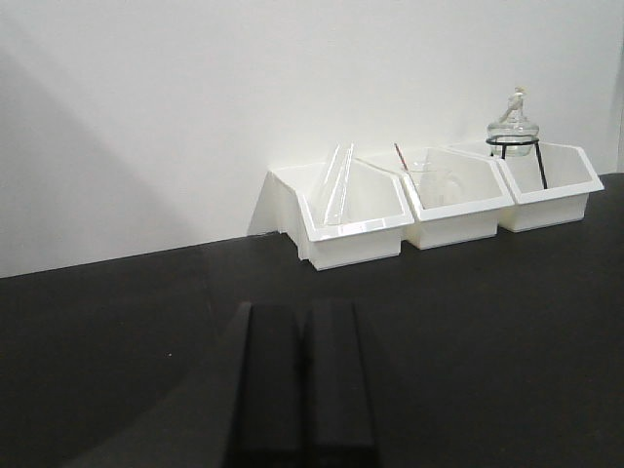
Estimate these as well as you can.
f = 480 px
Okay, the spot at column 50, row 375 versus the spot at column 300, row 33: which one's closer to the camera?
the spot at column 50, row 375
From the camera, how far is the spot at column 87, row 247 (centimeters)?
76.7 cm
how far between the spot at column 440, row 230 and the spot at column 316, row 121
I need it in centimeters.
28.2 cm
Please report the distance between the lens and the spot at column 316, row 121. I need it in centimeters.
82.3 cm
